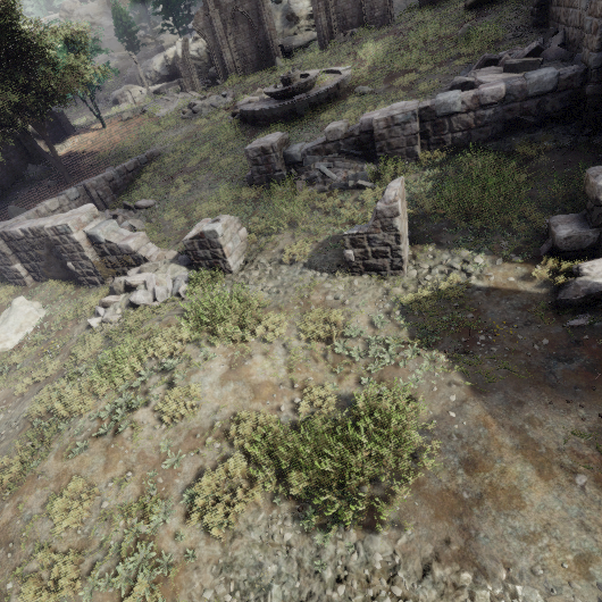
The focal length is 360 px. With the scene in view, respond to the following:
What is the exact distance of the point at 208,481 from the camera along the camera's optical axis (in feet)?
19.0

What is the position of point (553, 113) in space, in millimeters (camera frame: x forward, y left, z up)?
(10442, -6801, 5089)

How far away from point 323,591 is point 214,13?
35150 millimetres

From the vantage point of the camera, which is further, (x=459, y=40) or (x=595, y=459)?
(x=459, y=40)

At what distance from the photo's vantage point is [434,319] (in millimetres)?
7658

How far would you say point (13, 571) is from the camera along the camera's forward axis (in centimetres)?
513

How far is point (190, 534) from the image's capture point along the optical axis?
5.44m

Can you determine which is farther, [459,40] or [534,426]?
[459,40]

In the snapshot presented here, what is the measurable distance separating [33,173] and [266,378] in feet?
90.5

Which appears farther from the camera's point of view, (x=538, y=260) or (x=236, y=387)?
(x=538, y=260)

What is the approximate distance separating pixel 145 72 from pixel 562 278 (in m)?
60.3

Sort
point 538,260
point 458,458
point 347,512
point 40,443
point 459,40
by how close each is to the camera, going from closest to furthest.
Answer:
point 347,512 → point 458,458 → point 40,443 → point 538,260 → point 459,40

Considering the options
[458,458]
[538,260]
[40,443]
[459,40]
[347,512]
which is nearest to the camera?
[347,512]

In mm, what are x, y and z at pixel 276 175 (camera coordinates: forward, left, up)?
(13461, 957, 4628)

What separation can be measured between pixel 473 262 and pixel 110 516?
8.54 meters

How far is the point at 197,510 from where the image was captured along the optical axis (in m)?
5.66

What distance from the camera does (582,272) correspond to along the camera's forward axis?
23.7ft

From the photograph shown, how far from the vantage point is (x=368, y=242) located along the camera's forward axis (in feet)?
27.7

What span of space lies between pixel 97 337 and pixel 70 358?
83cm

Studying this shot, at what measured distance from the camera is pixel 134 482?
602cm

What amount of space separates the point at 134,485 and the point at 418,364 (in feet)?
18.1

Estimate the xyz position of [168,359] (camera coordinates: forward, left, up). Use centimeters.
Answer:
(731, 275, -122)

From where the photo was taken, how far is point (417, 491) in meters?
5.48
